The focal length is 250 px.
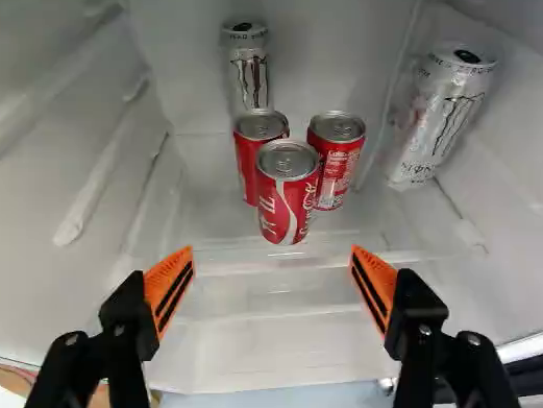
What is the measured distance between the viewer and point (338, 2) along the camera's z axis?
1.025ft

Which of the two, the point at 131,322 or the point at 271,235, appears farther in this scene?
the point at 271,235

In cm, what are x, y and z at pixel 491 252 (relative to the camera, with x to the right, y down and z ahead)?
(23.0, 5.0, 25.9)

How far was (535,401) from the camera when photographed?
0.725 ft

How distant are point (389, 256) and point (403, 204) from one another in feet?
0.549

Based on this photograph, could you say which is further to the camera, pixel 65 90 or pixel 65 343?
pixel 65 90

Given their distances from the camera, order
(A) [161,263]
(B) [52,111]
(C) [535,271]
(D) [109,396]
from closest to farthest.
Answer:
(D) [109,396], (A) [161,263], (B) [52,111], (C) [535,271]

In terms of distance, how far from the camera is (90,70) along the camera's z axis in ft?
0.758

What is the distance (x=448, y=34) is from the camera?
28.6cm

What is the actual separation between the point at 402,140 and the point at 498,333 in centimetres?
22.8

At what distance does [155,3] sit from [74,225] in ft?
0.922

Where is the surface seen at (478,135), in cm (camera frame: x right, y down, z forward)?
(21.7, -7.2, 26.0)

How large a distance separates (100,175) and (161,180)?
138mm

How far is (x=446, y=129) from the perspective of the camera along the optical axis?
24.7 centimetres

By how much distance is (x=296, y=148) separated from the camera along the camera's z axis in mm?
221

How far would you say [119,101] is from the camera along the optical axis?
279 millimetres

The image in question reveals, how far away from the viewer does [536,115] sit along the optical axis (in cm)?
20.1

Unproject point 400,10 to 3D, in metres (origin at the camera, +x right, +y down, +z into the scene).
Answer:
(0.169, -0.253, 0.323)

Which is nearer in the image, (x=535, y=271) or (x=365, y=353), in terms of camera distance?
(x=535, y=271)

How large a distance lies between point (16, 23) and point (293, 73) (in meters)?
0.304

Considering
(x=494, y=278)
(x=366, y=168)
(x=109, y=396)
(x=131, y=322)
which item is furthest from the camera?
(x=366, y=168)

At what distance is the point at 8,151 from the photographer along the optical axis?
0.153m

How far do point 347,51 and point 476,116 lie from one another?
0.191 m
